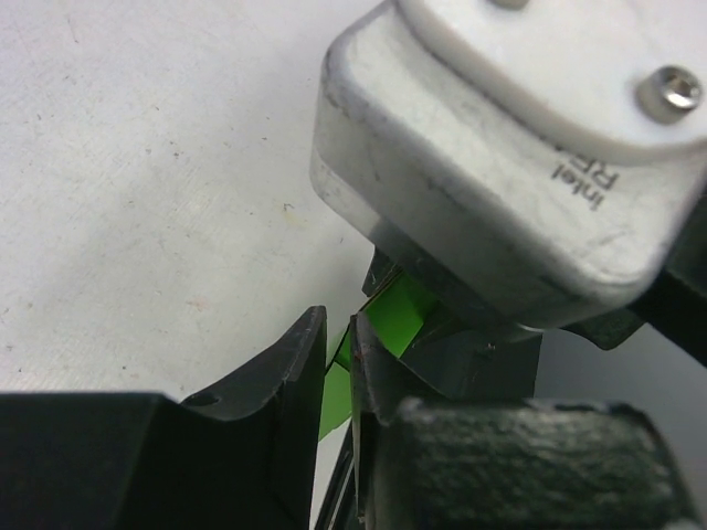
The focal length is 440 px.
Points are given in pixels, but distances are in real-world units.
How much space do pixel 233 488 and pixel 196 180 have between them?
0.921 feet

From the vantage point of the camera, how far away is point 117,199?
0.27 metres

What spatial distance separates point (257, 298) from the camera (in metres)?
0.29

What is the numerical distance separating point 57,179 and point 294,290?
6.35 inches

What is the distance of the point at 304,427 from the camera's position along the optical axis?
0.310 ft

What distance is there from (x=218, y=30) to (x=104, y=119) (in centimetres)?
13.6

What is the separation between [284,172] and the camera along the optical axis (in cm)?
33.9

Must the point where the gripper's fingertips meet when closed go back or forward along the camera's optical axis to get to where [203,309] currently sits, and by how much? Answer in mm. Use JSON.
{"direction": "forward", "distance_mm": 124}

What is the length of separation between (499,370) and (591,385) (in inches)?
4.67

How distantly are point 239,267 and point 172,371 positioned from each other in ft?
0.26

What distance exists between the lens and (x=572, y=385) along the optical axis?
402 millimetres

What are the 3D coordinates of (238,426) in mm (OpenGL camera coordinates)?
(-12, -16, -45)

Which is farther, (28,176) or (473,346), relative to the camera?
(473,346)

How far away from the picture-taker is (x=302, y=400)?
0.09m

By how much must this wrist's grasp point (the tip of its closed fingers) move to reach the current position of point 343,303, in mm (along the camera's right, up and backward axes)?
(-1, -7, -171)

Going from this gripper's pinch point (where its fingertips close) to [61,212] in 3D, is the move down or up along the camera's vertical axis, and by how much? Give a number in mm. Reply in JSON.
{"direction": "up", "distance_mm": 51}

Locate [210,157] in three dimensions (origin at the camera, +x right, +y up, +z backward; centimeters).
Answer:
(-10.2, 8.2, -31.4)

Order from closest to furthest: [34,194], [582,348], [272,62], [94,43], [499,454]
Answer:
[499,454] < [34,194] < [94,43] < [272,62] < [582,348]

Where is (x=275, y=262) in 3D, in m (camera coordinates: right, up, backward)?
(-0.053, 0.005, -0.308)

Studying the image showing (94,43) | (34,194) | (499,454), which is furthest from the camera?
(94,43)

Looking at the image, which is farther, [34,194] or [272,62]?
[272,62]

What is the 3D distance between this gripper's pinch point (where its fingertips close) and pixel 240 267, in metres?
0.16

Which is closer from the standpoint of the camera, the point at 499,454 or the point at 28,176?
the point at 499,454

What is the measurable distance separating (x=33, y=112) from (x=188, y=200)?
10.5cm

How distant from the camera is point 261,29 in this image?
15.19 inches

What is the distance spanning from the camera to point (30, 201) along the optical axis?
0.25 m

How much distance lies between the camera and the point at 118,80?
303 millimetres
